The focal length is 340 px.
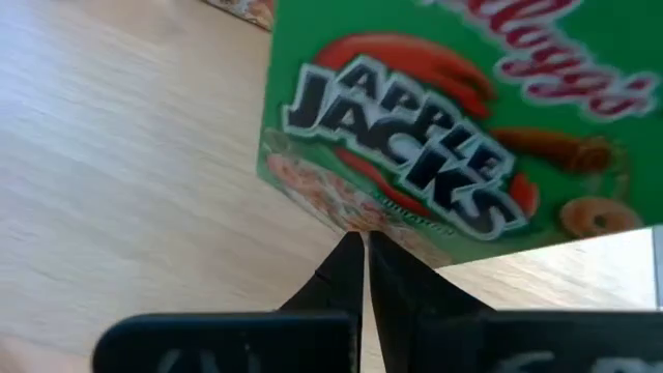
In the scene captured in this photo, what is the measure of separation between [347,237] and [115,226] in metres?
0.084

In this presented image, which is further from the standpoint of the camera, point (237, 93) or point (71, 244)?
point (237, 93)

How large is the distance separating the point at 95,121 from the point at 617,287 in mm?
248

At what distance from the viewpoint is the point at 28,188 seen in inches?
4.51

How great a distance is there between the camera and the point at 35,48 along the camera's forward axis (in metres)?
0.129

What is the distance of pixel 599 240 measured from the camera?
17.3 centimetres

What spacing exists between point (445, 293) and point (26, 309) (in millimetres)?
126

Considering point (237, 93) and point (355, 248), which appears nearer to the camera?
point (355, 248)

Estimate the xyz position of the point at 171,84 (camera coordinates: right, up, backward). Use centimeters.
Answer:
(-6.9, 4.3, -13.9)

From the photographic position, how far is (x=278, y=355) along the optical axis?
0.119 ft

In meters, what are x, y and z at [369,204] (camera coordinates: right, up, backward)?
(0.010, -0.006, -0.105)

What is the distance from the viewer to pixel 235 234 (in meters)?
0.128

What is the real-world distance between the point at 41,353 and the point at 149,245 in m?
0.042

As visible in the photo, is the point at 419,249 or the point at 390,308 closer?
the point at 390,308

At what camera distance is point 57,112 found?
12.4cm

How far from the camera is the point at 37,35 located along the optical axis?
0.131 meters

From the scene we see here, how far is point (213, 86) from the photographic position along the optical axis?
5.66 inches
